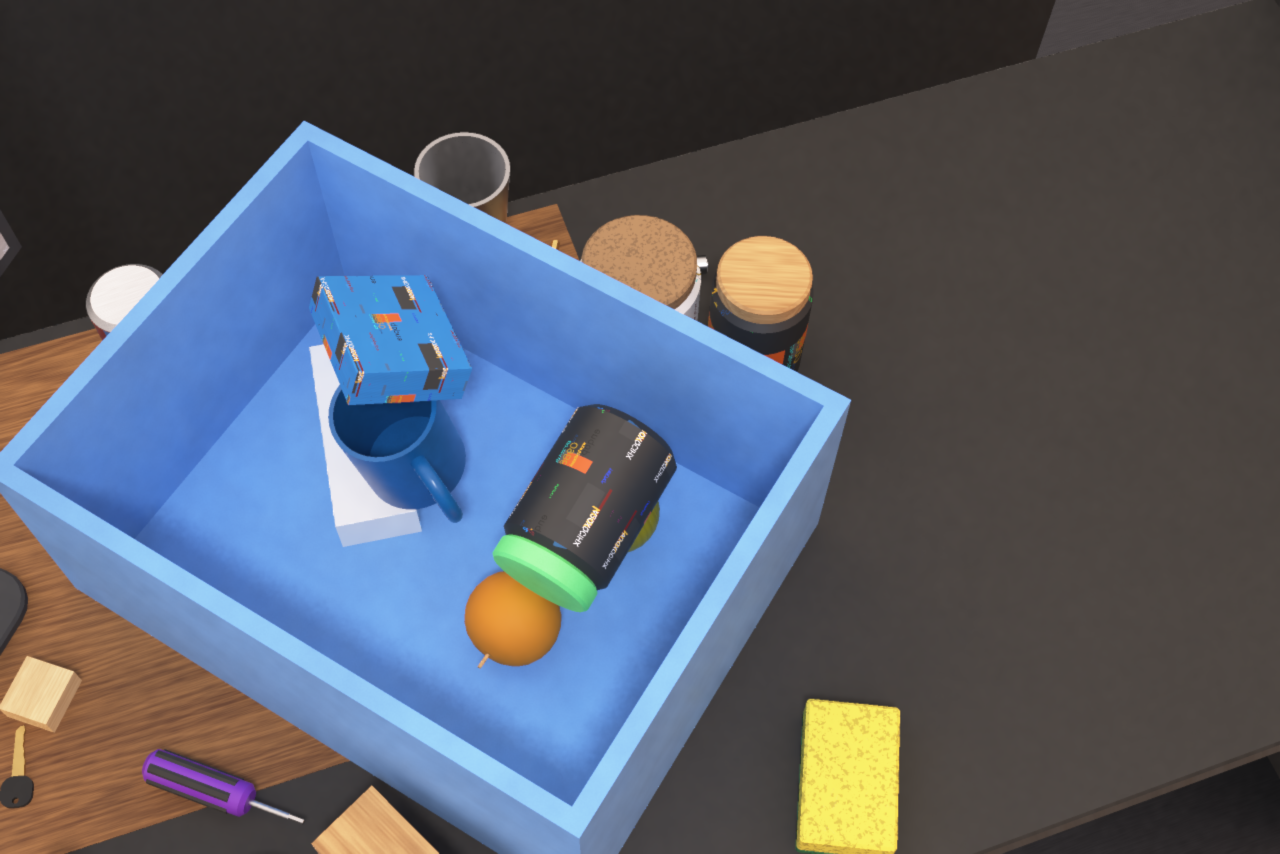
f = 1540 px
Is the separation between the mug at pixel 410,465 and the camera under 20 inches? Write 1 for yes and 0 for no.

0

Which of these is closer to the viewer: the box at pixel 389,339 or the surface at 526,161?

box at pixel 389,339

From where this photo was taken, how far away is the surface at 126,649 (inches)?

39.5

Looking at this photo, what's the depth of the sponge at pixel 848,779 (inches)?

37.0

